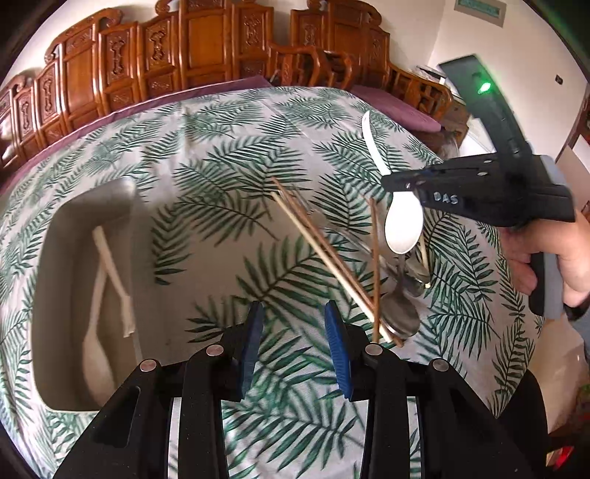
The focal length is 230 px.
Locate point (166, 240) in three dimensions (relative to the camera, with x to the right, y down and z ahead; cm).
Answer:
(-12.8, -1.0, 20.0)

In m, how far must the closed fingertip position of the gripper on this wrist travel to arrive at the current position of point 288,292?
0.056

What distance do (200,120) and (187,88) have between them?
2.652ft

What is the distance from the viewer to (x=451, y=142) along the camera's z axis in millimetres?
1229

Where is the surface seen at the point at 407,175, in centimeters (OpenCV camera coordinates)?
(10.3, -6.9, 18.1)

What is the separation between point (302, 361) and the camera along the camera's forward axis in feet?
0.509

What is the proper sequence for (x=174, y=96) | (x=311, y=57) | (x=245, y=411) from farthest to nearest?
(x=174, y=96)
(x=311, y=57)
(x=245, y=411)

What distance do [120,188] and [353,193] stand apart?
0.879 feet

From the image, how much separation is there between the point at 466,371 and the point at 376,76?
5.299ft

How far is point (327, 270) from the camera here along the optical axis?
0.203m

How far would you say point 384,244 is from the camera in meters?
0.230

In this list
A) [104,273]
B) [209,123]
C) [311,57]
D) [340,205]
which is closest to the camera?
[104,273]

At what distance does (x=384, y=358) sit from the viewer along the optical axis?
0.068m

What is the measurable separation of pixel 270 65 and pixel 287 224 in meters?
1.115

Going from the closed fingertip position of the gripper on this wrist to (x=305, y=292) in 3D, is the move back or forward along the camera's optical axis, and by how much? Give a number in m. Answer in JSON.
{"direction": "forward", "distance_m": 0.058}

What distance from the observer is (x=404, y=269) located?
0.214 metres

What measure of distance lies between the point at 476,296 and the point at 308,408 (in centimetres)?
22.7

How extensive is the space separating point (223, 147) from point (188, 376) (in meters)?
0.317

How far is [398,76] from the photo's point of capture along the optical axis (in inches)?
39.57

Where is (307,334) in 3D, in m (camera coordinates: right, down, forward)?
(0.010, 0.065, 0.168)

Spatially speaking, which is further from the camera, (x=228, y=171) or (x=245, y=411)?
(x=228, y=171)

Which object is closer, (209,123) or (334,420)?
(334,420)

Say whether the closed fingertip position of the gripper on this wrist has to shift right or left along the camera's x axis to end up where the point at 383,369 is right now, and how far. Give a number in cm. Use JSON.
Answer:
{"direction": "right", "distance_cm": 2.9}

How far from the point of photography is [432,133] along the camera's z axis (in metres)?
0.893

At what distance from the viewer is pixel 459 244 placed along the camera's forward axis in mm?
250

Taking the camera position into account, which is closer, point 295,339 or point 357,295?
point 295,339

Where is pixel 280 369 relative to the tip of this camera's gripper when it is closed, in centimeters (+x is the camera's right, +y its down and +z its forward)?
(-1.1, 5.2, 1.9)
